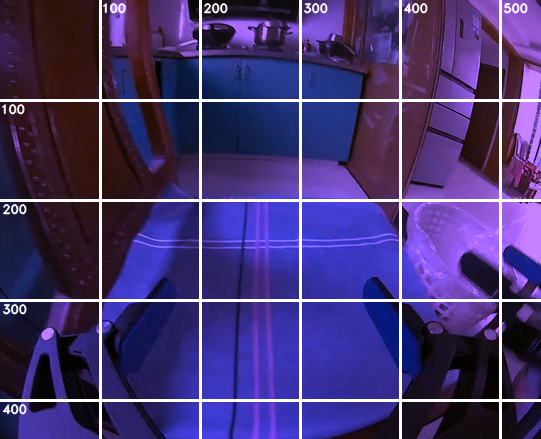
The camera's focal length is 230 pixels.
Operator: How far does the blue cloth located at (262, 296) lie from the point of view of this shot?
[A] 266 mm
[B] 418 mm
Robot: [A] 266 mm
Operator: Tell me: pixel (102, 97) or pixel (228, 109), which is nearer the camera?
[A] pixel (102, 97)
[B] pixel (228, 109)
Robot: [A] pixel (102, 97)
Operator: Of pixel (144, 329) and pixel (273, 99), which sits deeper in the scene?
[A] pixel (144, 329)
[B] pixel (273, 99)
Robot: [B] pixel (273, 99)
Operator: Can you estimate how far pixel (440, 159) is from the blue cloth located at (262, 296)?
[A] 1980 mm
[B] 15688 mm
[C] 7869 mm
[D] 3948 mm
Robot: [A] 1980 mm
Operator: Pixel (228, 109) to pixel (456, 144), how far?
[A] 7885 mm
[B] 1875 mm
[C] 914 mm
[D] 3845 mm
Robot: [B] 1875 mm
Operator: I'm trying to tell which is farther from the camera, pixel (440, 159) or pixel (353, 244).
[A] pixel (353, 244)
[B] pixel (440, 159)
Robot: [B] pixel (440, 159)
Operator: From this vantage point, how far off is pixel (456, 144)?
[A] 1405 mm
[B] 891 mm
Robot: [A] 1405 mm
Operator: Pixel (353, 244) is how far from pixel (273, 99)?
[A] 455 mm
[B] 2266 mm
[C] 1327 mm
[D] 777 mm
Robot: [C] 1327 mm
